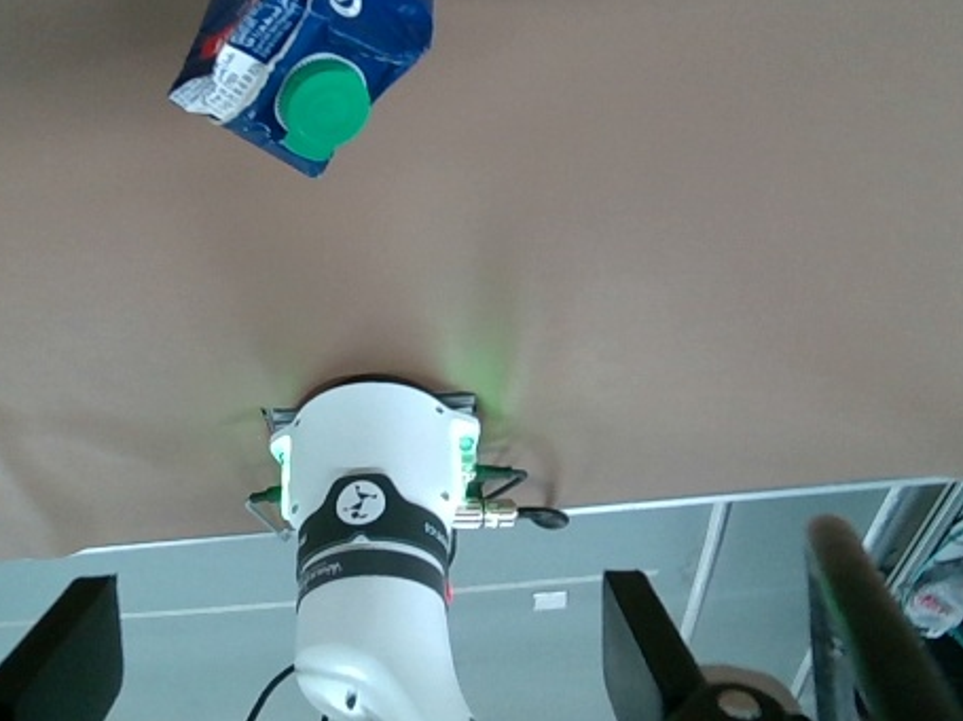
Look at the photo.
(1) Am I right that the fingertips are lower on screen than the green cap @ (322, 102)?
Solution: Yes.
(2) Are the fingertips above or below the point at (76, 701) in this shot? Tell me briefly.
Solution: The fingertips appear above the point at (76, 701) in the shot.
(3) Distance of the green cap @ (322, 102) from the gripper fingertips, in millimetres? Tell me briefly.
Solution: Distance from the claw tips to the green cap @ (322, 102) is estimated at 175 mm.
